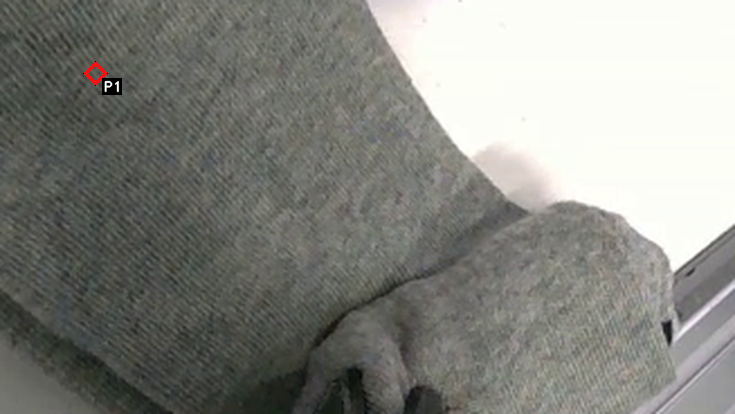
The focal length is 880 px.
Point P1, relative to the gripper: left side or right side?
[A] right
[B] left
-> [B] left
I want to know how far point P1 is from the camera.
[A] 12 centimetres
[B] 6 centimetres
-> [A] 12 centimetres
